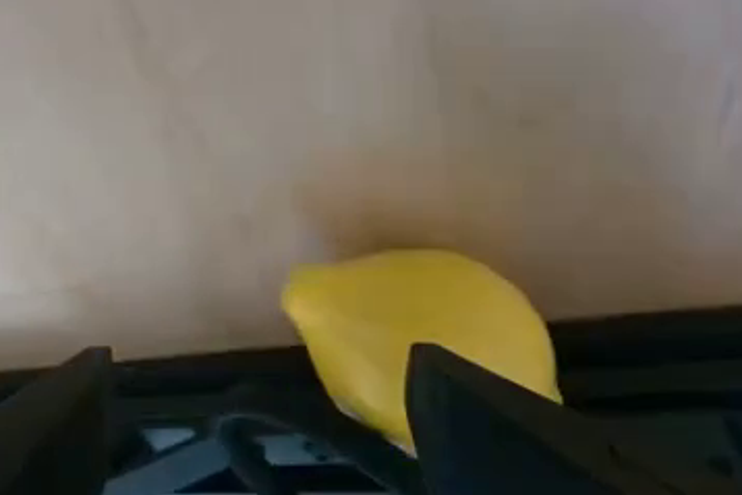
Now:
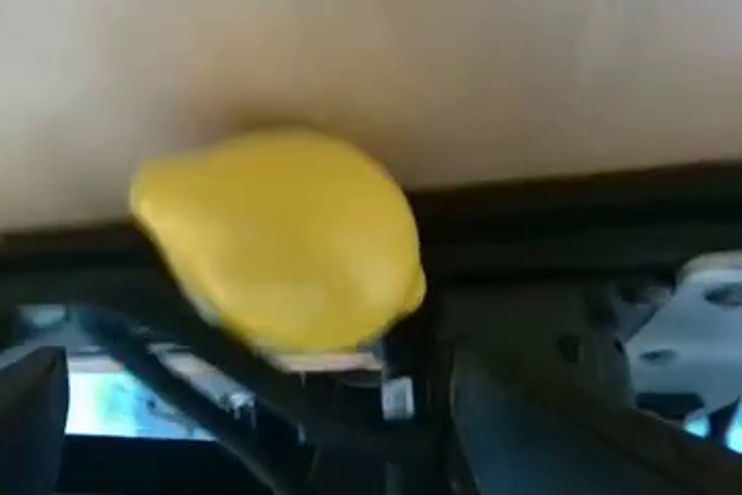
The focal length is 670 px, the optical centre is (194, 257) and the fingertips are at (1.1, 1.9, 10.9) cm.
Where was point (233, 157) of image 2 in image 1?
[375, 264]
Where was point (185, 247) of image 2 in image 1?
[329, 342]
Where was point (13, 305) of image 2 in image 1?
[139, 429]
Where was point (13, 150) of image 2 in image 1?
[164, 269]
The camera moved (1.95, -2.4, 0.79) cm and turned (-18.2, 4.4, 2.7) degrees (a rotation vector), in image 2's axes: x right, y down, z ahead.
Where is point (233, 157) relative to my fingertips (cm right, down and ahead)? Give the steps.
Match in image 1: (375, 264)
Lens distortion: small
With the camera's turn undone = (375, 264) rotated by (18.2, -4.4, -2.7) degrees = (323, 38)
Parallax in y = 38 − 157 = -119 px
Pixels from centre = 38 − 257 = -219 px
Depth = (focal length × move down − pixels from centre × move ahead) ÷ parallax = (670 × (-2.4) − (-219) × 0.79) ÷ (-119) = (-1608 − (-173.01)) ÷ (-119) = -1434.99 ÷ (-119) = 12.1 cm
Right of the camera = (x − centre x) × depth ÷ focal length = (233 − 194) × 12.1 ÷ 670 = 0.7 cm
Down from the camera = (y − centre y) × depth ÷ focal length = (157 − 257) × 12.1 ÷ 670 = -1.8 cm
Offset = (right, down, depth) − fingertips = (0.7, -1.8, 12.1) − (1.1, 1.9, 10.9) = (-0.4, -3.7, 1.2) cm
Would the fingertips close on that exact spot? no
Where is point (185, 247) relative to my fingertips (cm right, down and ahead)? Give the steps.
Match in image 1: (329, 342)
Lens distortion: small
With the camera's turn undone = (329, 342) rotated by (18.2, -4.4, -2.7) degrees = (276, 122)
Parallax in y = 122 − 247 = -125 px
Pixels from centre = 122 − 257 = -135 px
Depth = (focal length × move down − pixels from centre × move ahead) ÷ parallax = (670 × (-2.4) − (-135) × 0.79) ÷ (-125) = (-1608 − (-106.65)) ÷ (-125) = -1501.35 ÷ (-125) = 12.0 cm
Right of the camera = (x − centre x) × depth ÷ focal length = (185 − 194) × 12.0 ÷ 670 = -0.2 cm
Down from the camera = (y − centre y) × depth ÷ focal length = (247 − 257) × 12.0 ÷ 670 = -0.2 cm
Offset = (right, down, depth) − fingertips = (-0.2, -0.2, 12.0) − (1.1, 1.9, 10.9) = (-1.3, -2.1, 1.1) cm
Would the fingertips close on that exact spot? no
